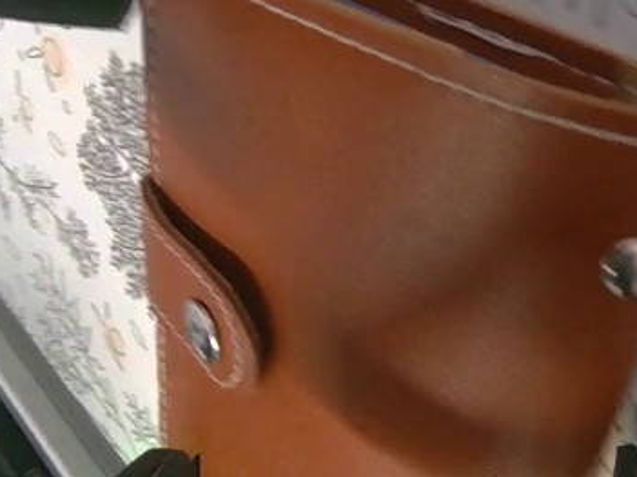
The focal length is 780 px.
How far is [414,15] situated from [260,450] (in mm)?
71

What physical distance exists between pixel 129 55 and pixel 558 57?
0.327ft

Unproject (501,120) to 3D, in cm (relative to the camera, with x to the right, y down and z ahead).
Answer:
(1.8, -1.1, 7.4)

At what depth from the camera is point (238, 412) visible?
126 millimetres

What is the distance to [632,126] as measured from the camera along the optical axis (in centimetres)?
6.8

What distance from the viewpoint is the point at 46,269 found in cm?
23.3

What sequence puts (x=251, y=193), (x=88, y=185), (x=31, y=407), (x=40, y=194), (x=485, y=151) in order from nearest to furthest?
(x=485, y=151) < (x=251, y=193) < (x=88, y=185) < (x=40, y=194) < (x=31, y=407)

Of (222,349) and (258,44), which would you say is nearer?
(258,44)

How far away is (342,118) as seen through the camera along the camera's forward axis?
8.9 cm

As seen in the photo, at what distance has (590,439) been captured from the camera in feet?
0.28

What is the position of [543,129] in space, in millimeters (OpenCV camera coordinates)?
(21, -10, 71)

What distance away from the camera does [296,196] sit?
99mm

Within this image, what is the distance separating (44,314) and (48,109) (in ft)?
0.24

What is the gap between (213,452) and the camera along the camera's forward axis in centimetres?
13.6

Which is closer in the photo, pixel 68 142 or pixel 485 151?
pixel 485 151

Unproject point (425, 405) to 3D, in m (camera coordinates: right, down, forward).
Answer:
(0.013, 0.020, 0.095)

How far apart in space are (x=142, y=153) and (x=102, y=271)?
4.6cm

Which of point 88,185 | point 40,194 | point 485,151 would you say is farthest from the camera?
point 40,194

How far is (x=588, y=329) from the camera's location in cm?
7.9

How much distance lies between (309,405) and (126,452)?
0.13m

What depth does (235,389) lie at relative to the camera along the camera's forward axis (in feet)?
0.39

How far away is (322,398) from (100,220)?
103 millimetres

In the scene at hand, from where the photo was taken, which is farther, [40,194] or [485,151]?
[40,194]
